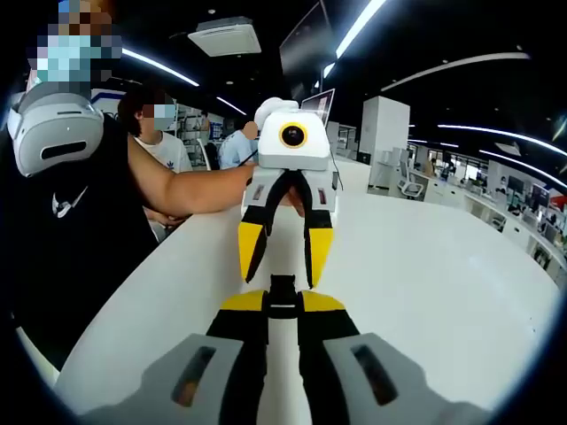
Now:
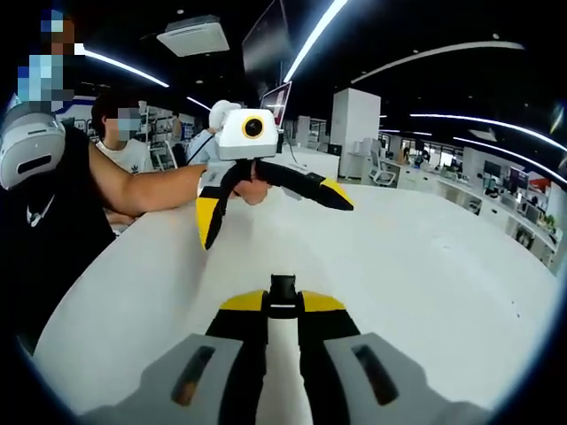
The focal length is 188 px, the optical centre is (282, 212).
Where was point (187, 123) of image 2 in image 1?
[216, 123]
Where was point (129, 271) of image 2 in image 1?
[185, 283]
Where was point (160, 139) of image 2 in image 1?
[189, 137]
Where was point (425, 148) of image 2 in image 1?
[452, 160]
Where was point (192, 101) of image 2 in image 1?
[222, 101]
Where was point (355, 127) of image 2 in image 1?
[384, 135]
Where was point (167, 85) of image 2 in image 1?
[197, 84]
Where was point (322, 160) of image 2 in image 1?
[354, 169]
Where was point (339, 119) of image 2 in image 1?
[369, 126]
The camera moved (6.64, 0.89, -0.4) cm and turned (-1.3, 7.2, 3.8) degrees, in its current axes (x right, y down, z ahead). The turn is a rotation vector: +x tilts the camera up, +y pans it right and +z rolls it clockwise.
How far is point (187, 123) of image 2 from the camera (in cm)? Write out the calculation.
Match in image 1: (216, 123)
Lens distortion: too large to triangulate
Estimated depth ≈ 480.4 cm
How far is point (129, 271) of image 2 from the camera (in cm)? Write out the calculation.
Match in image 1: (185, 283)
Lens distortion: too large to triangulate
Estimated depth ≈ 16.6 cm
